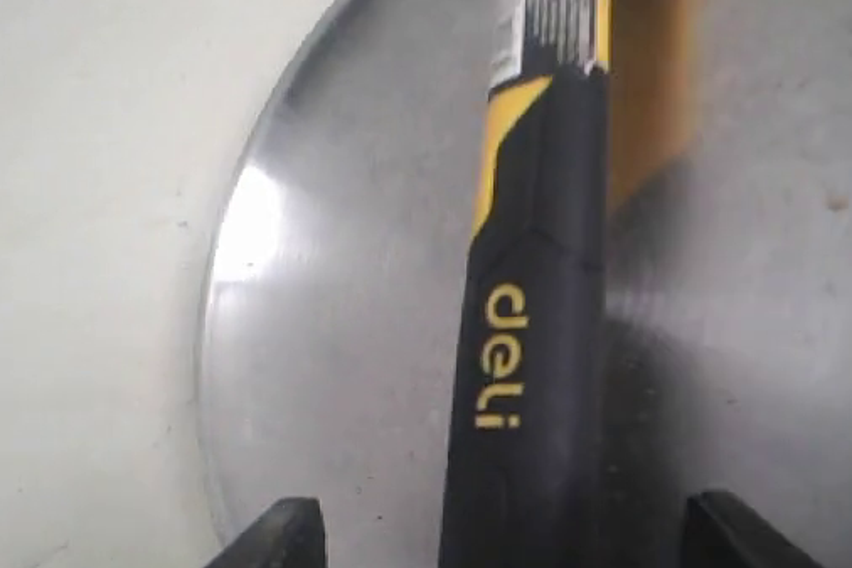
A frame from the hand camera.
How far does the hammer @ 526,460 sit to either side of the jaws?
Right by 0.1 in
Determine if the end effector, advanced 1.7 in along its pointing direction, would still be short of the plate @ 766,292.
Yes
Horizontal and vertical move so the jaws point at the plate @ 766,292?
Right by 2.2 in, then up by 0.8 in
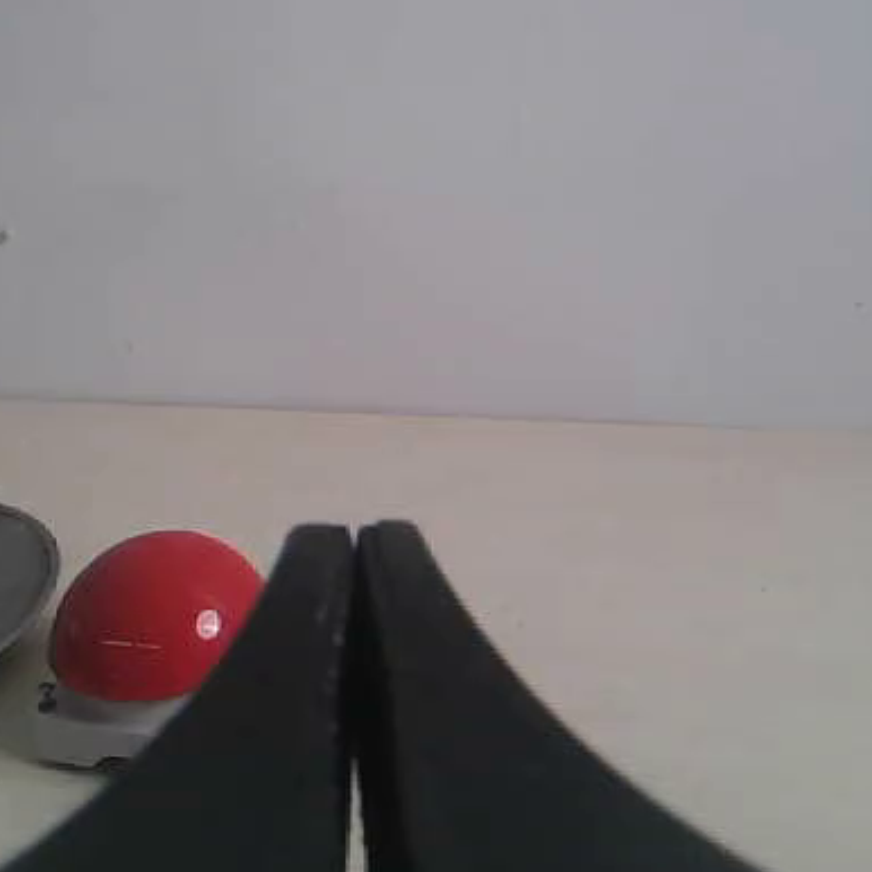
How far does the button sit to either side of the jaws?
Left by 2.8 in
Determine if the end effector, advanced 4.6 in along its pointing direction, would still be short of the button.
Yes
